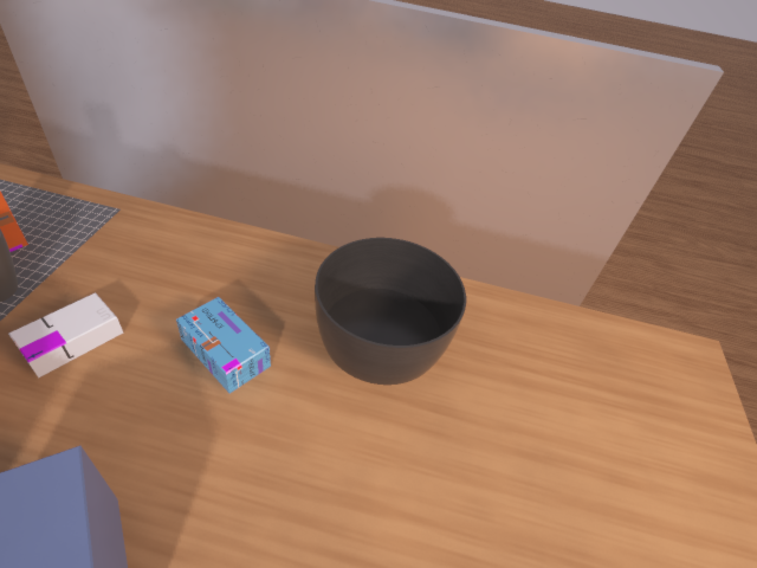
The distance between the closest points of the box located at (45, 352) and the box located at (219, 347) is 0.042 meters.
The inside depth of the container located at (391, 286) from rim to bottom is 0.050 meters.
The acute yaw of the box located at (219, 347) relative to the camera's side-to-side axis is 44°.
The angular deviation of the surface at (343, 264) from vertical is 4°.
